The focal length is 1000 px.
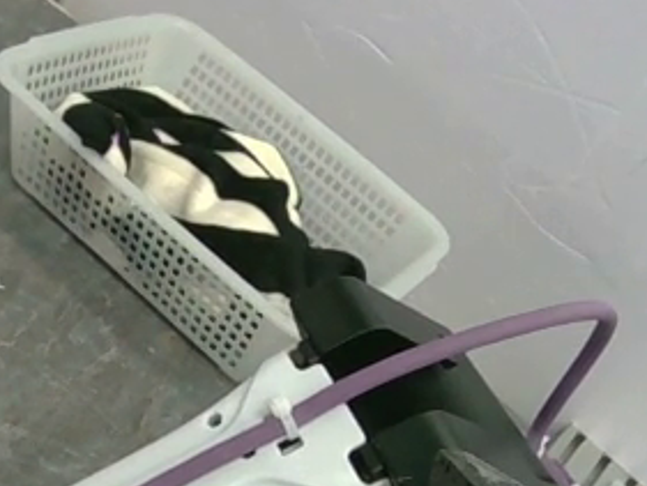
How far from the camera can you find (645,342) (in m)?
0.903

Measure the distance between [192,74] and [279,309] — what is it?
29.4 centimetres

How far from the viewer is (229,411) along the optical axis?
0.337m

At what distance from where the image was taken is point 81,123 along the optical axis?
739mm

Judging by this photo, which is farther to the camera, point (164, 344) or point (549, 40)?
point (549, 40)

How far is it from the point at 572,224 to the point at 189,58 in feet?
1.228

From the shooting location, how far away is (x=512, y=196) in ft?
3.051

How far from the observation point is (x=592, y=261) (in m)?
0.908

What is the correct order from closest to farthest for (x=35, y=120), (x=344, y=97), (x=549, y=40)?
1. (x=35, y=120)
2. (x=549, y=40)
3. (x=344, y=97)

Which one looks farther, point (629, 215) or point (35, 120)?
point (629, 215)

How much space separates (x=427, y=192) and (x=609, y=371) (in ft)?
0.758

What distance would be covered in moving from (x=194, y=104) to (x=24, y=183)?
0.209m

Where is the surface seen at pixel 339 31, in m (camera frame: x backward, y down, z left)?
(-0.970, -0.195, -0.010)

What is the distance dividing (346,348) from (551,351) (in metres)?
0.625

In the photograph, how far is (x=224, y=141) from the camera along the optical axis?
2.835ft

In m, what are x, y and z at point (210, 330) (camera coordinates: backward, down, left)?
(-0.757, 0.067, 0.088)

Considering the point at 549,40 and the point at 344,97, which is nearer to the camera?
the point at 549,40

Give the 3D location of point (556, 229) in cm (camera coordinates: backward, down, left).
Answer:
(-91.6, -0.9, -19.7)

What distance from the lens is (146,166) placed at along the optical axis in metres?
0.782

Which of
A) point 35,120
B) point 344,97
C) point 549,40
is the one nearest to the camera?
point 35,120

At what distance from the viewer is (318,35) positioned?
3.223 ft

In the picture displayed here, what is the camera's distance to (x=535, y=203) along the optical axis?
3.015 ft

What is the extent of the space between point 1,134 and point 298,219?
10.74 inches
